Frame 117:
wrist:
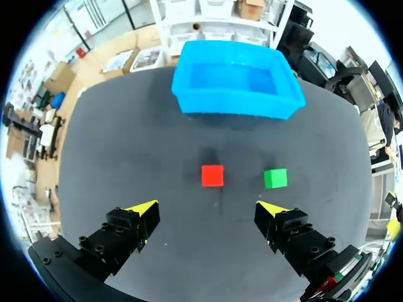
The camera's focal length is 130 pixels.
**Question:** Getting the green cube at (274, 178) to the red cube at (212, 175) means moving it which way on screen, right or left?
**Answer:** left

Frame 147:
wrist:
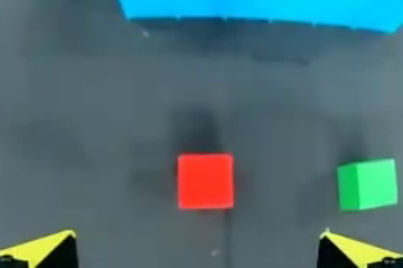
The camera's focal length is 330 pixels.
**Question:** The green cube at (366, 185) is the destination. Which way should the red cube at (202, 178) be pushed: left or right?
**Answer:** right

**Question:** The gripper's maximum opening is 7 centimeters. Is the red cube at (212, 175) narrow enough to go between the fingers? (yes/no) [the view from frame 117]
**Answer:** yes

